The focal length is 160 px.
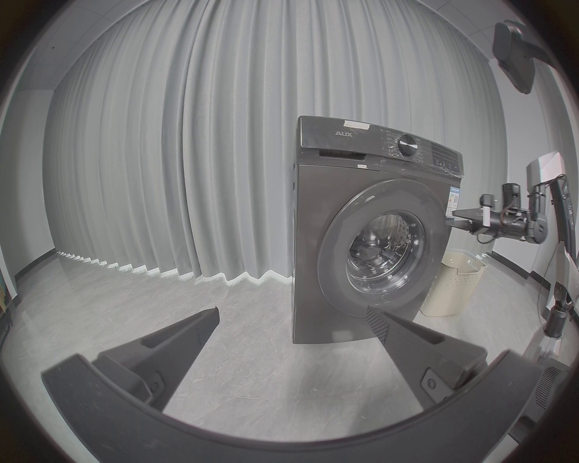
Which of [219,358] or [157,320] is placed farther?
[157,320]

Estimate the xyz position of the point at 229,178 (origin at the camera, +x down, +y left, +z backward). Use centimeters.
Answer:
(-31.3, 35.2, -87.3)

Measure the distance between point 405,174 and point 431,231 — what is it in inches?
9.48

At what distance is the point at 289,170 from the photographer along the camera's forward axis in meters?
0.827

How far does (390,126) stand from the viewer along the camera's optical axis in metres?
0.789

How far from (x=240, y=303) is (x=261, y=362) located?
385 mm

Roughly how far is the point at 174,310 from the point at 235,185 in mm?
831

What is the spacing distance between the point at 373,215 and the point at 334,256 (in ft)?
0.523

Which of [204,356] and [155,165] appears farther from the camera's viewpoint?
[155,165]

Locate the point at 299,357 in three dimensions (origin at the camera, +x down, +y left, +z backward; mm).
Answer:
(535, -44, -553)

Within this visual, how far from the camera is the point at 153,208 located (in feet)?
2.848

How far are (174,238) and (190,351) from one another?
1134 mm

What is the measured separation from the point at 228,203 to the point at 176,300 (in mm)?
706

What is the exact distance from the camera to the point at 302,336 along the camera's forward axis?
0.576 metres

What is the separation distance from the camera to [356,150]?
0.335m

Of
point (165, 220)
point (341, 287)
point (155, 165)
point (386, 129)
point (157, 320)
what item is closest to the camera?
point (386, 129)

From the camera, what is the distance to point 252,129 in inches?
29.72

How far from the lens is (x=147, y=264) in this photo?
39.73 inches

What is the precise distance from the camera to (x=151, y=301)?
2.482 ft

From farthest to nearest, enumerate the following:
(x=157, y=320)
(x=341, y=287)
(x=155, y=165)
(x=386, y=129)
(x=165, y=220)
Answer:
(x=165, y=220)
(x=155, y=165)
(x=157, y=320)
(x=341, y=287)
(x=386, y=129)

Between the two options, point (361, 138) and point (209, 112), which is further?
point (209, 112)

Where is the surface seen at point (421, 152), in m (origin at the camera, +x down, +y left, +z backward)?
(-0.225, -0.378, -0.333)

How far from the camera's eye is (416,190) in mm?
376
